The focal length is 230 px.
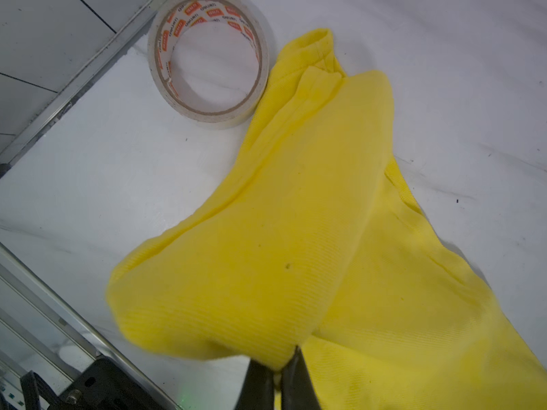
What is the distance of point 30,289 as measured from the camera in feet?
0.657

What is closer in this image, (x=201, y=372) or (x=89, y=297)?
(x=89, y=297)

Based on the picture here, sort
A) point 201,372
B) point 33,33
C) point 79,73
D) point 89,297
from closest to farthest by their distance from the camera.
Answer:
point 33,33 → point 79,73 → point 89,297 → point 201,372

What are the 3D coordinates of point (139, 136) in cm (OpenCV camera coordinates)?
(-11.4, -5.4, 19.2)

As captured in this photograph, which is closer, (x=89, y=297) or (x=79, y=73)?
(x=79, y=73)

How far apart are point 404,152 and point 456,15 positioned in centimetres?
11.2

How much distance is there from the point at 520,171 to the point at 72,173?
411 millimetres

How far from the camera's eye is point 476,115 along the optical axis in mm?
214

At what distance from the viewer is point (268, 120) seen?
188 millimetres

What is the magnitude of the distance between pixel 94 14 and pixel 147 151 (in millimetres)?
101

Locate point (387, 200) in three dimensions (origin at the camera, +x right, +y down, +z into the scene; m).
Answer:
(0.106, -0.004, 0.217)

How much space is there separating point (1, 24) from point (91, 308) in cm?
21.0

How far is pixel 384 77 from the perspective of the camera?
0.648ft

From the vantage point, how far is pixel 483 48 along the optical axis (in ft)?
0.673

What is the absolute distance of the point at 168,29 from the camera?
0.172 meters

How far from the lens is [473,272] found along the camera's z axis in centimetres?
22.9

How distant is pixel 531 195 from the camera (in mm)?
232
